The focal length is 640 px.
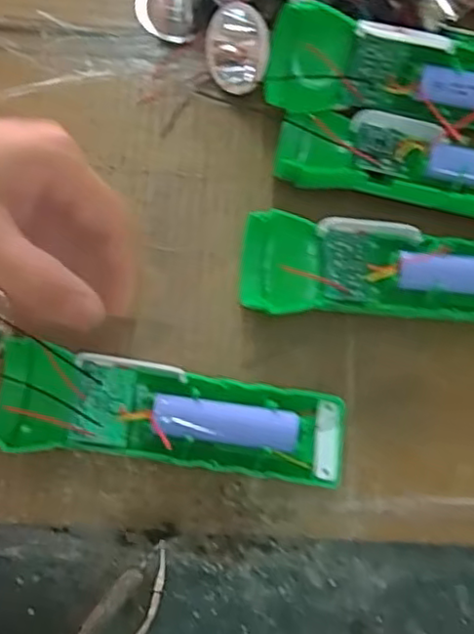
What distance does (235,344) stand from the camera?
1.057ft

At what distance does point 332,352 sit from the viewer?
0.323 metres

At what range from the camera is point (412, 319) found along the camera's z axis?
329 mm

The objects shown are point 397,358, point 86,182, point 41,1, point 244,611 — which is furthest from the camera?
point 41,1

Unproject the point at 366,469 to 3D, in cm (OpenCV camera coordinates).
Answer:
(6.1, 7.2, 30.7)

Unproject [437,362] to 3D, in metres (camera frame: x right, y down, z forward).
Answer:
(0.099, 0.023, 0.323)

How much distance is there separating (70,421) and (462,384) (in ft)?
0.620

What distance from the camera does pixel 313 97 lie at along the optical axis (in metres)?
0.338

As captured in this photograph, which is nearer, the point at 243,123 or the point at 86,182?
the point at 86,182

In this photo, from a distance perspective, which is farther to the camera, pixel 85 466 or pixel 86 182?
pixel 85 466

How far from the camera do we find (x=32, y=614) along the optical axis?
286 millimetres

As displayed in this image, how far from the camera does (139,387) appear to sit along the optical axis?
0.294m

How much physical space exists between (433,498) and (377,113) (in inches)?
7.59

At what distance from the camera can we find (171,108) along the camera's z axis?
35.8 cm

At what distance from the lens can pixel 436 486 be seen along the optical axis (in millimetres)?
306

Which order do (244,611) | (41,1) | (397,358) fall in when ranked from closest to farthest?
(244,611), (397,358), (41,1)

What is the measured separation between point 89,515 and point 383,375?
15.6 cm

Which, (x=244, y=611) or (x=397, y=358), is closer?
(x=244, y=611)

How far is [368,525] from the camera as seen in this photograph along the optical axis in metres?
0.301

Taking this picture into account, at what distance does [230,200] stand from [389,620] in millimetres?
219

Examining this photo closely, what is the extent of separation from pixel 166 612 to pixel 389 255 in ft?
0.643

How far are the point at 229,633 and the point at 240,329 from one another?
14.1cm

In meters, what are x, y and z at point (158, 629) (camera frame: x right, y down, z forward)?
(-0.035, 0.141, 0.287)
